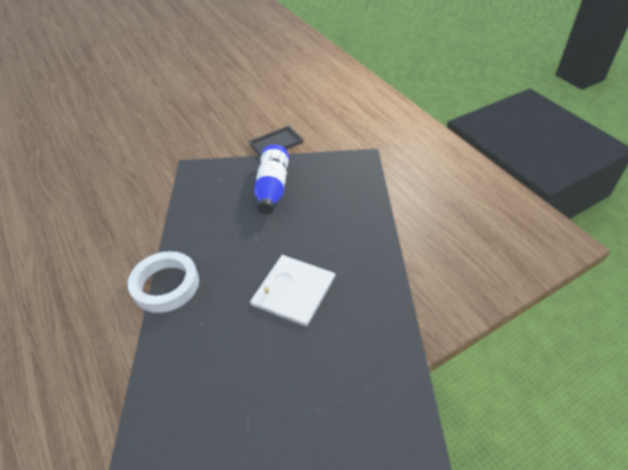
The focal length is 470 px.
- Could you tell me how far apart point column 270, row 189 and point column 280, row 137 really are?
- 0.218 metres
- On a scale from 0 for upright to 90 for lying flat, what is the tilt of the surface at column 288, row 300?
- 90 degrees
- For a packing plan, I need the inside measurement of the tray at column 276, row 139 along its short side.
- 0.054 metres
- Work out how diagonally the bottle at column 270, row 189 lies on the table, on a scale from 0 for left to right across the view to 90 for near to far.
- 86 degrees
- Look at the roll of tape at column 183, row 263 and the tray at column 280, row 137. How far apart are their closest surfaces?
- 0.295 metres
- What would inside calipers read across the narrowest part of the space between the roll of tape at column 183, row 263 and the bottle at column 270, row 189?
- 0.150 metres
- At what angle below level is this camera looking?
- 48 degrees
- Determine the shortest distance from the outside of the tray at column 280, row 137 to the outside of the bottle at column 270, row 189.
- 0.021 metres
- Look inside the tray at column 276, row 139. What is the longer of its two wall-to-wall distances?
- 0.092 metres
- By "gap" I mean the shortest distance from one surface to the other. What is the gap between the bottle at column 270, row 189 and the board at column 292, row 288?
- 0.098 metres
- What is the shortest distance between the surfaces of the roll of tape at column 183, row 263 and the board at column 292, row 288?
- 0.097 metres
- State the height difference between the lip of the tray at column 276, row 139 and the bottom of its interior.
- 0.008 metres
